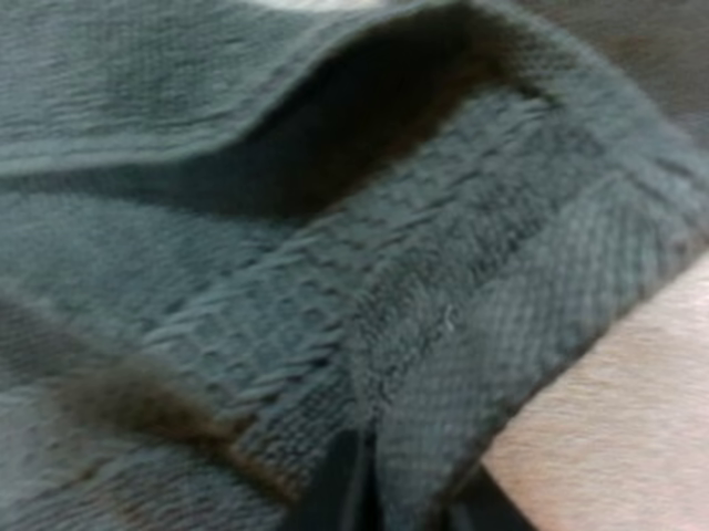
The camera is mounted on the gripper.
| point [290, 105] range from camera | 15 cm |
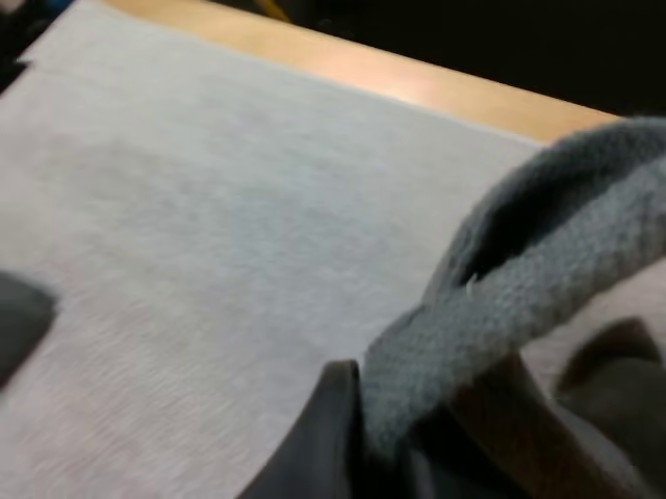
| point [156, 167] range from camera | 59 cm |
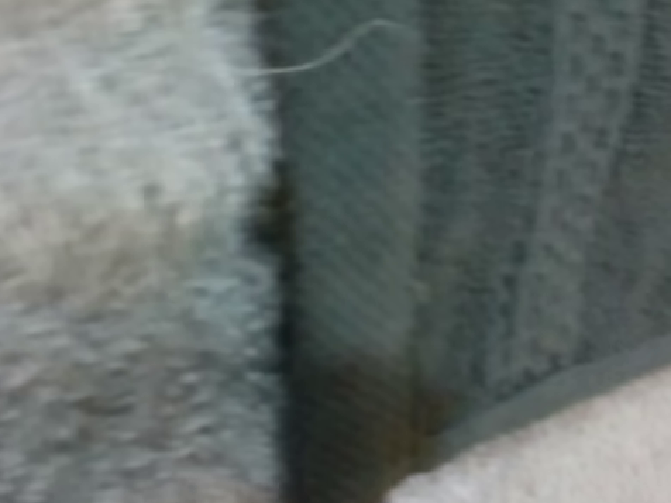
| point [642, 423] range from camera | 19 cm |
